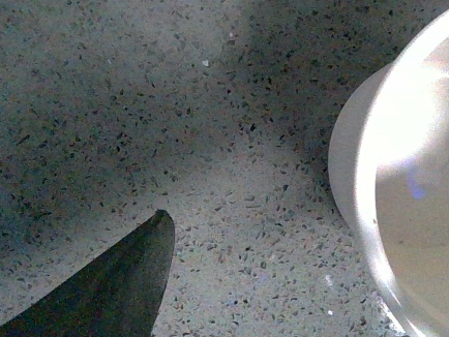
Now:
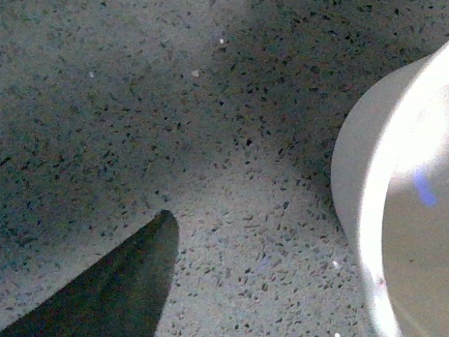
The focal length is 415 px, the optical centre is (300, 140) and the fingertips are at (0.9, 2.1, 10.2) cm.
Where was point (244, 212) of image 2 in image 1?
[246, 193]
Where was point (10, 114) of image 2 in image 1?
[32, 95]
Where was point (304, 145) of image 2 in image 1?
[304, 132]
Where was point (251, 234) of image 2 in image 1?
[252, 214]
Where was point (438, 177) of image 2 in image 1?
[426, 165]
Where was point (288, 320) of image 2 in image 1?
[284, 297]
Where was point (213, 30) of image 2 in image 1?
[223, 24]
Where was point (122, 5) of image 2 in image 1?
out of view
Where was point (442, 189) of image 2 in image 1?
[430, 177]
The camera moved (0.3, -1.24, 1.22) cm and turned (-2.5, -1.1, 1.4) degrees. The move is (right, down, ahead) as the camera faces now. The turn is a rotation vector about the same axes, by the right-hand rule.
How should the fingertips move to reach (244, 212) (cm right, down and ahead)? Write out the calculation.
In image 1: (246, 193)
Lens distortion: small
With the camera's turn undone = (246, 193) rotated by (2.5, 1.1, -1.4) degrees = (255, 176)
Shift in y = 176 − 212 = -36 px
Pixels from centre = 176 − 140 = 36 px
Depth = (focal length × move down − pixels from centre × move ahead) / shift = (415 × (-1.24) − 36 × 1.22) / (-36) = (-514.6 − 43.92) / (-36) = -558.52 / (-36) = 15.5 cm
Right of the camera = (x − centre x) × depth / focal length = (244 − 300) × 15.5 / 415 = -2.1 cm
Down from the camera = (y − centre y) × depth / focal length = (212 − 140) × 15.5 / 415 = 2.7 cm
From the fingertips = (right, down, depth) − fingertips = (-2.1, 2.7, 15.5) − (0.9, 2.1, 10.2) = (-3.0, 0.6, 5.3) cm
Would closing now pinch that exact spot? no
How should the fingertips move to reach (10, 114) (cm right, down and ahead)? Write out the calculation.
In image 1: (32, 95)
Lens distortion: small
With the camera's turn undone = (32, 95) rotated by (2.5, 1.1, -1.4) degrees = (41, 84)
Shift in x = 41 − 10 = 31 px
Pixels from centre = 41 − 300 = -259 px
Depth = (focal length × move right − pixels from centre × move ahead) / shift = (415 × 0.3 − (-259) × 1.22) / 31 = (124.5 − (-315.98)) / 31 = 440.48 / 31 = 14.2 cm
Right of the camera ≈ -10.1 cm
Down from the camera ≈ -0.9 cm
From the fingertips = (right, down, depth) − fingertips = (-10.1, -0.9, 14.2) − (0.9, 2.1, 10.2) = (-11.0, -3.0, 4.0) cm
Would closing now pinch that exact spot? no
